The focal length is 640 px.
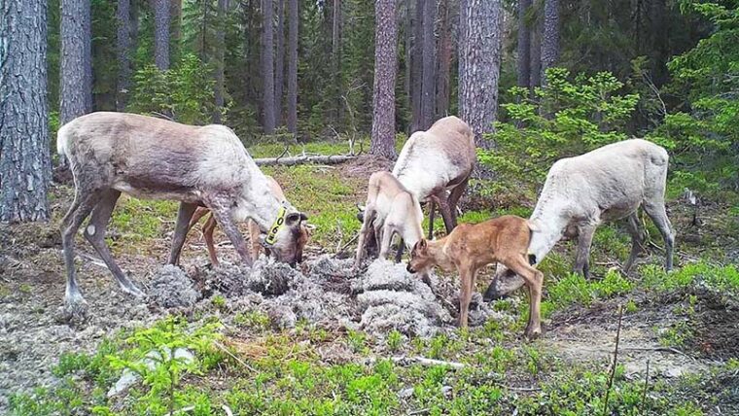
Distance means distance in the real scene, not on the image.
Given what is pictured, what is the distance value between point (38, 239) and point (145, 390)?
423cm

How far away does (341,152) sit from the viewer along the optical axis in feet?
65.0

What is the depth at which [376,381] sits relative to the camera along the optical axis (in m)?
4.56

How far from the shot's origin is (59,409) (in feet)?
13.7

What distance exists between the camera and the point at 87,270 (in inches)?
288

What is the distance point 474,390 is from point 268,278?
9.25 feet

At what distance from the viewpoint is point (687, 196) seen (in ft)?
38.9

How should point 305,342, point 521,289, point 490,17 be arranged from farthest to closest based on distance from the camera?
point 490,17 > point 521,289 > point 305,342

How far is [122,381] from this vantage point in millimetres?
4520

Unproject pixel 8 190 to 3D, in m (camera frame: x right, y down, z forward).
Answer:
(-4.54, -0.21, 8.02)

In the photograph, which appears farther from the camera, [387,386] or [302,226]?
[302,226]

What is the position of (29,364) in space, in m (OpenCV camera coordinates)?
(-2.61, 1.21, 4.91)

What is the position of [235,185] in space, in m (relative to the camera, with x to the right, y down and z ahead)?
(-1.45, -0.25, 6.92)

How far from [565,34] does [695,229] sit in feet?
33.1

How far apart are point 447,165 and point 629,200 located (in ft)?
8.00

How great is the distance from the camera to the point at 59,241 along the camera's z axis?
7871 millimetres

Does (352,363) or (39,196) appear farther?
(39,196)

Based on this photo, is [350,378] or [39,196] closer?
[350,378]

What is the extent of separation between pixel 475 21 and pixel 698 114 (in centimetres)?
395

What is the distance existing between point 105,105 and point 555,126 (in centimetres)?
2029

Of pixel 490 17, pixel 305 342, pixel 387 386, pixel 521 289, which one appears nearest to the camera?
pixel 387 386

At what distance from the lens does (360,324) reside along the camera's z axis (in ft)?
19.3

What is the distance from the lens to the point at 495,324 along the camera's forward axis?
6043 millimetres
